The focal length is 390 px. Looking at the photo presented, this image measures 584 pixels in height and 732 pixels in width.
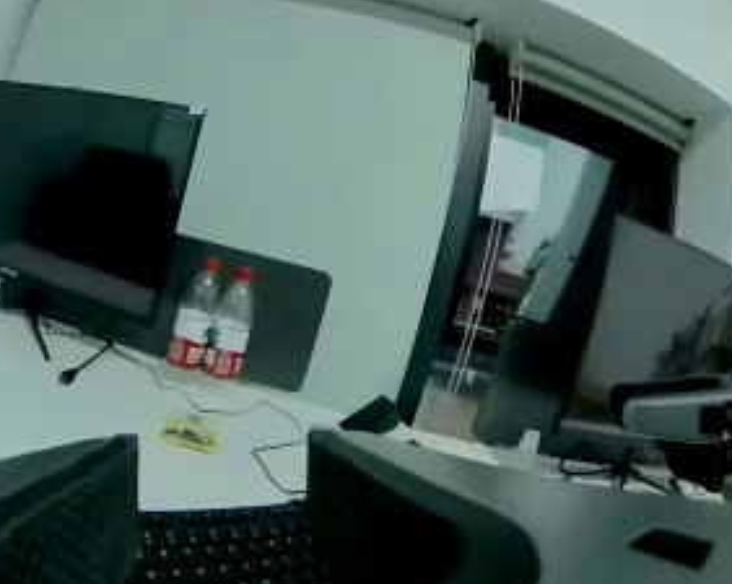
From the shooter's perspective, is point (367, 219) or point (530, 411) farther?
point (367, 219)

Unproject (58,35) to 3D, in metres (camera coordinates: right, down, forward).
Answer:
(-0.775, -0.709, 0.690)

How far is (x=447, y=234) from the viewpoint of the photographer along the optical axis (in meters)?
1.041

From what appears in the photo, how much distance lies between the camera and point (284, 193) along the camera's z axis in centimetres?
87.3

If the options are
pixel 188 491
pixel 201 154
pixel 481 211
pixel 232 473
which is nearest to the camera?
pixel 188 491

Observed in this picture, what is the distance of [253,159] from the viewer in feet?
2.788

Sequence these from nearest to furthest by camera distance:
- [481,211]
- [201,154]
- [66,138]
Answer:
[66,138], [201,154], [481,211]

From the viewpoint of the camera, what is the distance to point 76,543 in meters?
0.056

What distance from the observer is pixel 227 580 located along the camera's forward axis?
24.8 cm

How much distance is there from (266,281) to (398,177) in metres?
0.438

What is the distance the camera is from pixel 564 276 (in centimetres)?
124.1

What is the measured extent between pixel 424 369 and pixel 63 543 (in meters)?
1.034

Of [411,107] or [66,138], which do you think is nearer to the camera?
[66,138]

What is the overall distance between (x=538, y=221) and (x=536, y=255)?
0.334 feet

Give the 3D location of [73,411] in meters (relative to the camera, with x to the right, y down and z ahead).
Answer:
(-0.343, 0.162, 0.384)

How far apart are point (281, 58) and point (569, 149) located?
0.958 meters

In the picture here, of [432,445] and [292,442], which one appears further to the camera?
[432,445]

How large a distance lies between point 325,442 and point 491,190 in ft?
3.852

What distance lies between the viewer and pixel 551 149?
123.3 centimetres

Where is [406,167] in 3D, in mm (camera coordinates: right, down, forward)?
(104, -290, 936)

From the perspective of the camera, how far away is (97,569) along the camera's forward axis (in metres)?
0.063

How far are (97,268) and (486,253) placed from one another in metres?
0.995

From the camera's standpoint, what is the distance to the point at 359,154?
90.7cm
